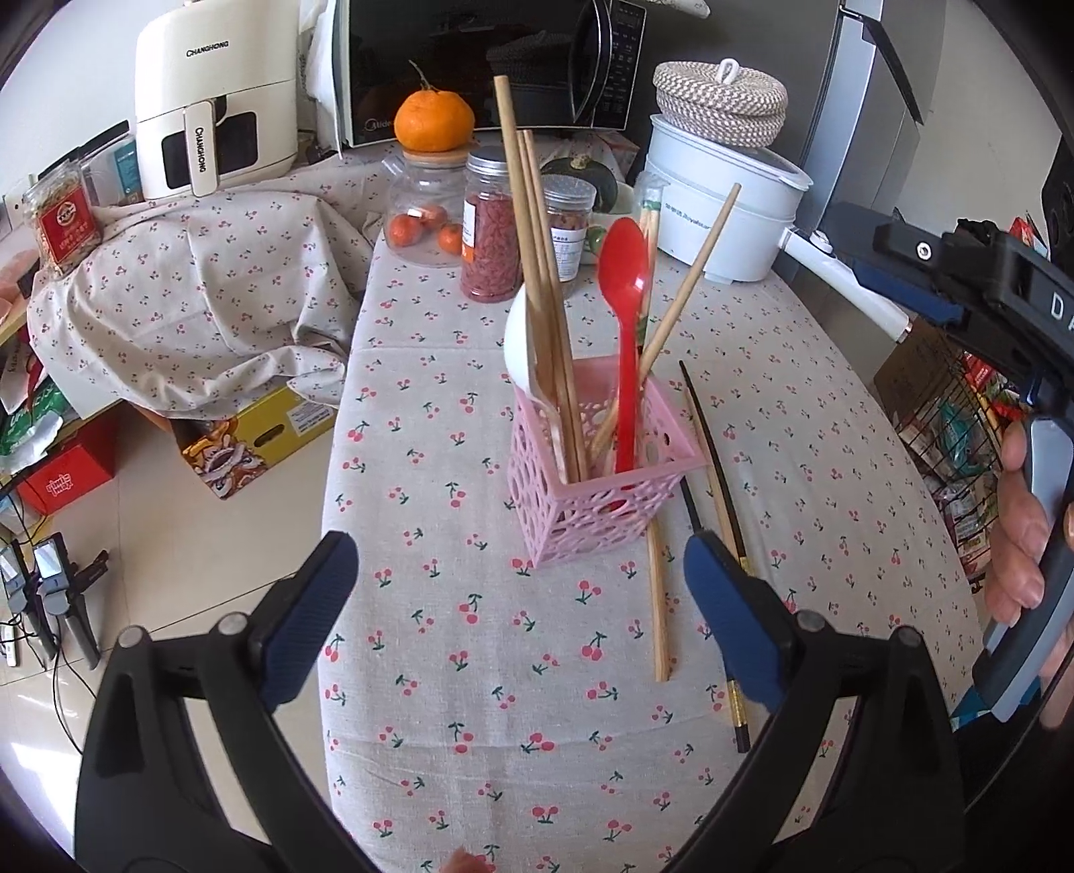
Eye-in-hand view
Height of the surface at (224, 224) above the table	72 millimetres
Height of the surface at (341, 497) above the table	0 millimetres
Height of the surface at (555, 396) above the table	89 millimetres
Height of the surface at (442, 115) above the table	170 millimetres
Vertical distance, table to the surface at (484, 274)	32 millimetres
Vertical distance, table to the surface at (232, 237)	58 millimetres
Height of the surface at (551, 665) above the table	0 millimetres
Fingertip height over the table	115 millimetres
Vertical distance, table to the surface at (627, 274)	147 millimetres
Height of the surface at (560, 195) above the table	112 millimetres
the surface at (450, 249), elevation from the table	17 millimetres
